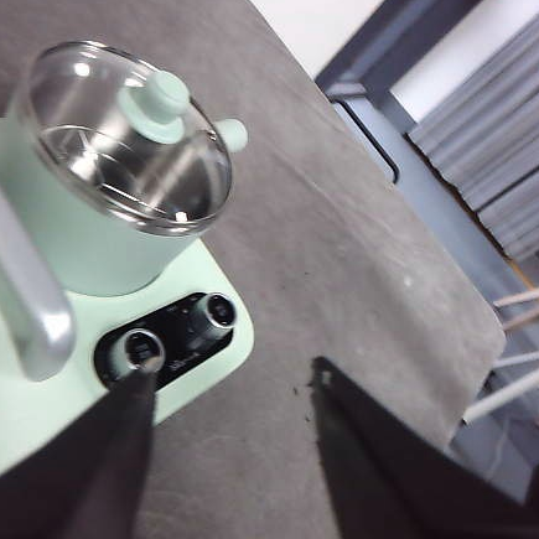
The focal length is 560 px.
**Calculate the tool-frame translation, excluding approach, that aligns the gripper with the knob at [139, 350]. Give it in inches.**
Left: 2.5 in, down: 5.0 in.

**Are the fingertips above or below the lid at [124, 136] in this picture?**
Below.

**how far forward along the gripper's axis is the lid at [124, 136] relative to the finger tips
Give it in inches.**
About 10.4 in.

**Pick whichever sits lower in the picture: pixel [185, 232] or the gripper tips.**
The gripper tips.

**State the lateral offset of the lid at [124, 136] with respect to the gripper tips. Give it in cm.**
Left: 7.3 cm.

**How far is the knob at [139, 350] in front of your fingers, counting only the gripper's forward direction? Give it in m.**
About 0.218 m.

